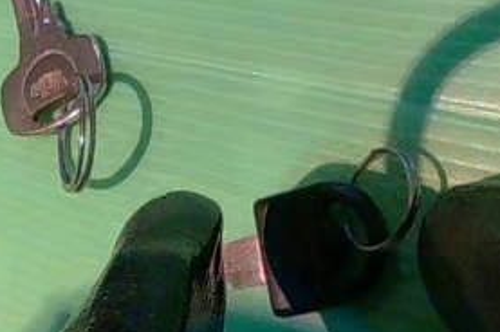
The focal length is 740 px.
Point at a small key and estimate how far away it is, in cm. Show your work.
Pixel: (304, 255)
Opposite edges: (290, 191), (320, 308)
Span in pixels = √((320 − 290)² + (308 − 191)²) = 121 px
Actual span ≈ 1.8 cm
Depth = focal length × actual span / span in pixels = 740 × 1.8 / 121 = 11.0 cm
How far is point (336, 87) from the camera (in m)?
0.12
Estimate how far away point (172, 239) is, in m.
0.08
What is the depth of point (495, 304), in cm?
8.2
